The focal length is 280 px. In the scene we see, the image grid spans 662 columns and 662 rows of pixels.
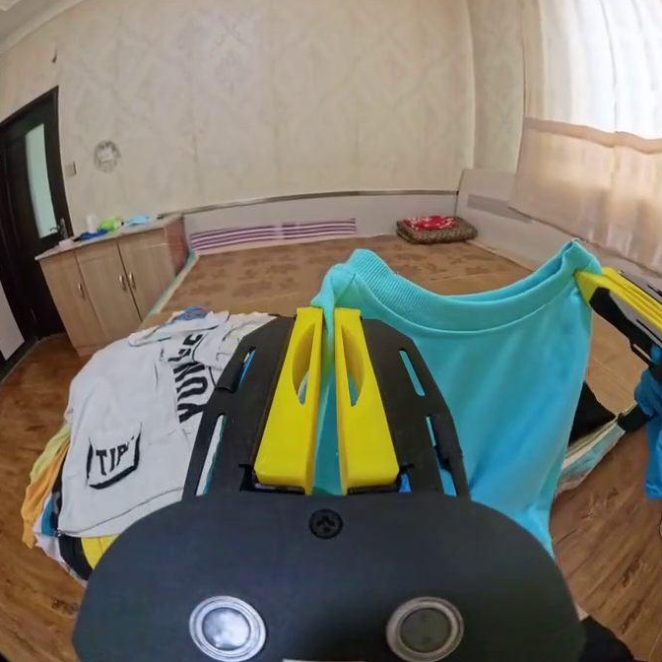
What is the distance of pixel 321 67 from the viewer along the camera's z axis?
1652 mm

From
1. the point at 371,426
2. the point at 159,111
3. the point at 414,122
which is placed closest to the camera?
the point at 371,426

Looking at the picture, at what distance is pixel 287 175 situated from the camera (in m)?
2.097

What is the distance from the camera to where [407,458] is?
6.7 centimetres

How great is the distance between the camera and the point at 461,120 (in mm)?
2075

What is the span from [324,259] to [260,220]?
0.790 meters

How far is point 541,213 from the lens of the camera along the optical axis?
158.5cm

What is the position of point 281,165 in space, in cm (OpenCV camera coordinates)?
(-42.4, -136.9, 204.3)

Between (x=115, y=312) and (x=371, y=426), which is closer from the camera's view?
(x=371, y=426)

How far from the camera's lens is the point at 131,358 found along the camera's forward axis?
74.9 centimetres

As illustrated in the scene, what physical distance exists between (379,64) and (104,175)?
2.602 metres

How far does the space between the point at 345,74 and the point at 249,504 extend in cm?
275.2

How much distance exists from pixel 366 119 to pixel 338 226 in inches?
39.51

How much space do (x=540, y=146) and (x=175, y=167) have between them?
2.927 m

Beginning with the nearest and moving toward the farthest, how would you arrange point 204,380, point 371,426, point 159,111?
point 371,426 < point 204,380 < point 159,111

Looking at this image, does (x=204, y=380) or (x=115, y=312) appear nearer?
(x=204, y=380)

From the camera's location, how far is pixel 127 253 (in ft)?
5.545

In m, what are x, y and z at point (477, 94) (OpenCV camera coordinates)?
(1.512, -2.412, 1.952)

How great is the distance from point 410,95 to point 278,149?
1328mm

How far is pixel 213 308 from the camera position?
1.337 m

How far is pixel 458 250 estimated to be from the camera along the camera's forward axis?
1.990 m

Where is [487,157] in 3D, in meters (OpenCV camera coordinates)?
(1.548, -1.694, 2.140)

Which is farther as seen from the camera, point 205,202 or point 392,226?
point 392,226
